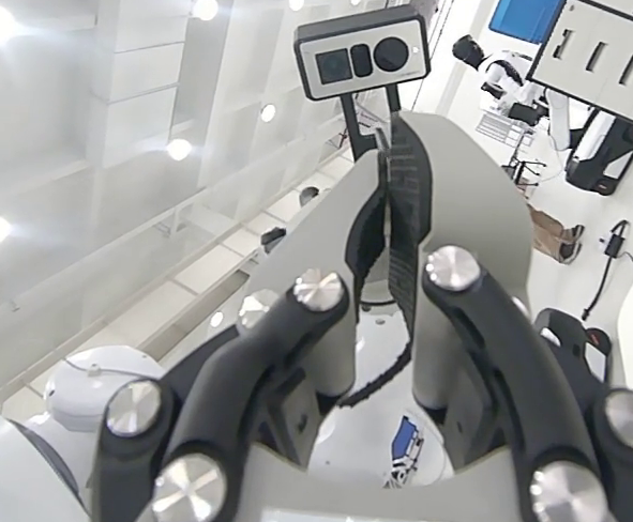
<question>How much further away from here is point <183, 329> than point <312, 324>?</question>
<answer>19.8 feet</answer>
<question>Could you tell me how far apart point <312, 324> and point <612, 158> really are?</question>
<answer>12.6 feet</answer>
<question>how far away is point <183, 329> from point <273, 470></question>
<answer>20.5 feet</answer>
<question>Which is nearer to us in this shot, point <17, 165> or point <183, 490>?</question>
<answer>point <183, 490></answer>
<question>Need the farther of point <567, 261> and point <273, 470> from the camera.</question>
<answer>point <567, 261></answer>
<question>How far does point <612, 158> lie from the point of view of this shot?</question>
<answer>10.8 feet</answer>
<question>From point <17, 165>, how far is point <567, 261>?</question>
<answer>14.2 feet</answer>
